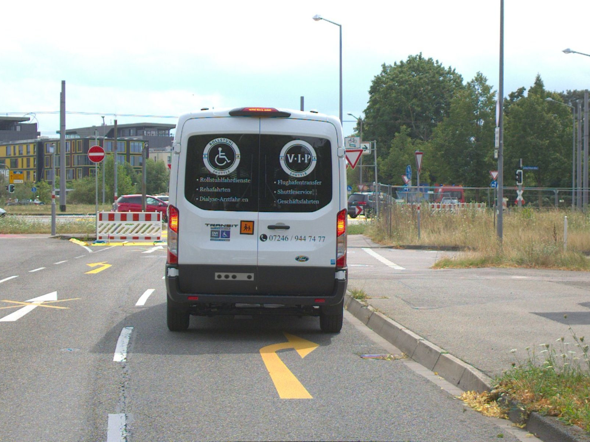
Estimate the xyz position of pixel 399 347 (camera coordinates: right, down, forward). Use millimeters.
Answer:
(1103, 1331, 13378)

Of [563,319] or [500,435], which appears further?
[563,319]

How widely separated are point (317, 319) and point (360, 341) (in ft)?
1.99

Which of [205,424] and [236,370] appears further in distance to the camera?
[236,370]

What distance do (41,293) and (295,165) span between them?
25.9 feet

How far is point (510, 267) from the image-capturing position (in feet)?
81.9

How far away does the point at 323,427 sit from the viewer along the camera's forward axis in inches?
339

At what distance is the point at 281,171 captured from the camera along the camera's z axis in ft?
43.0

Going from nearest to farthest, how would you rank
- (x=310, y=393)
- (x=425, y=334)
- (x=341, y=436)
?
1. (x=341, y=436)
2. (x=310, y=393)
3. (x=425, y=334)

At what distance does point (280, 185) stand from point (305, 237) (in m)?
0.60

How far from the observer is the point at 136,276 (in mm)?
23381

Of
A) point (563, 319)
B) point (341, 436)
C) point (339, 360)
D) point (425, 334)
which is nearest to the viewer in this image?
point (341, 436)

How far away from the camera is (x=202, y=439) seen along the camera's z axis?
8219 mm

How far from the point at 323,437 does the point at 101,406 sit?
1.87m

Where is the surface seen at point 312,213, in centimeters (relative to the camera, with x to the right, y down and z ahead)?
(18, -8, 1306)

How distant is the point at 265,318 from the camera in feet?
46.3

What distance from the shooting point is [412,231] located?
41722 millimetres

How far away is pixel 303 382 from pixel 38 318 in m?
6.14

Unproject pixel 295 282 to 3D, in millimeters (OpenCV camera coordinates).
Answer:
(7, 629, 13009)

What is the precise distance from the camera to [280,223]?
513 inches

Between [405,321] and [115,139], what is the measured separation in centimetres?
3134

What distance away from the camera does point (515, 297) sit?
1750 cm

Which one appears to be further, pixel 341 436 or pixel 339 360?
pixel 339 360
